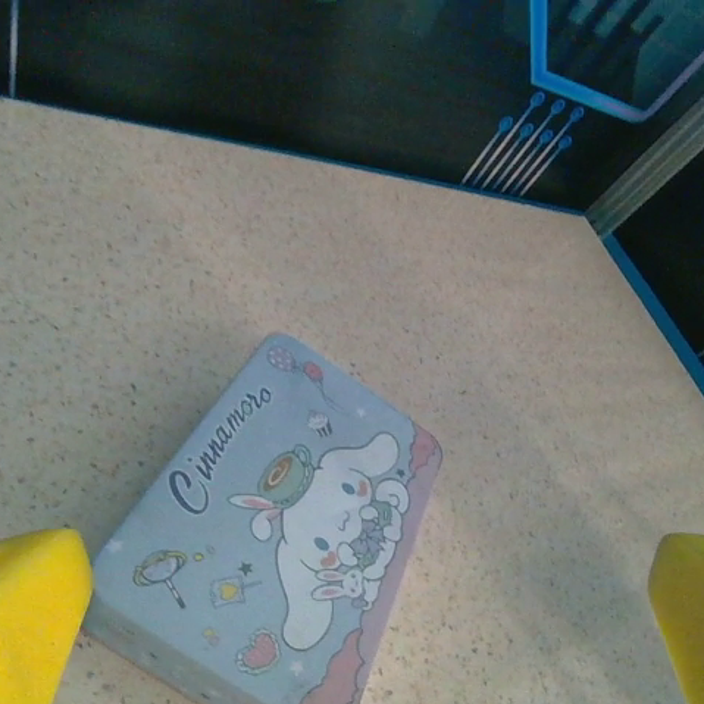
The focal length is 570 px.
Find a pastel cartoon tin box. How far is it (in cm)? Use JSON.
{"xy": [247, 581], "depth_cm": 25.2}
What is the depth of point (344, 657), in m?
0.253
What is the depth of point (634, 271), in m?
0.838
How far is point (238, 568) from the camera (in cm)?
25.3
